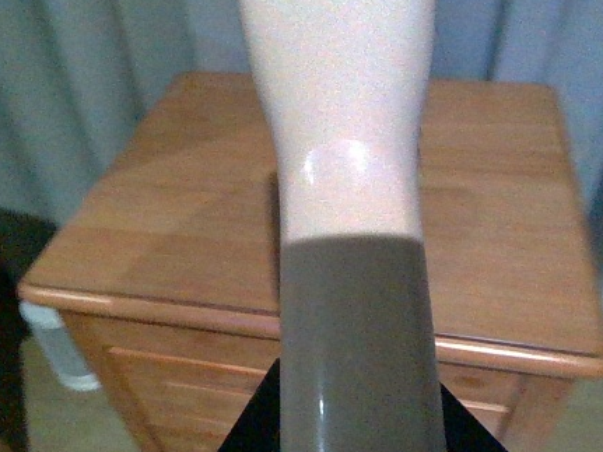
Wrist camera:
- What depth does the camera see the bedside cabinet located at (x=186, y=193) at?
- Approx. 50.4 cm
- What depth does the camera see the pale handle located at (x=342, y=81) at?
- Approx. 9.6 cm
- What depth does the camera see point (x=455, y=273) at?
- Approx. 40.1 cm
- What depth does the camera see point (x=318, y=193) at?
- Approx. 9.0 cm
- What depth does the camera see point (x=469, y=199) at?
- Approx. 46.6 cm
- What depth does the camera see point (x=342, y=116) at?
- Approx. 9.4 cm
